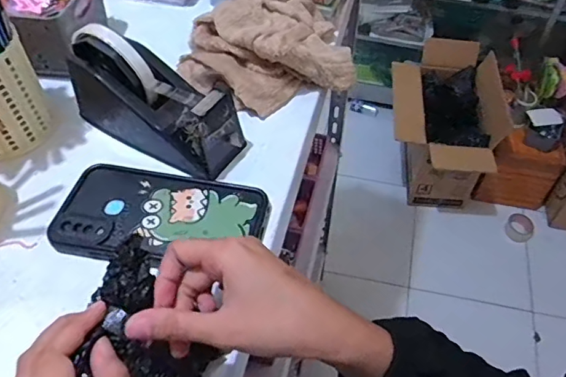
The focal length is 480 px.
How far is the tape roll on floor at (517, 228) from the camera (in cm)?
170.5
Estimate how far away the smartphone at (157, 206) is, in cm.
39.3
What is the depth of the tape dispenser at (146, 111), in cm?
42.3
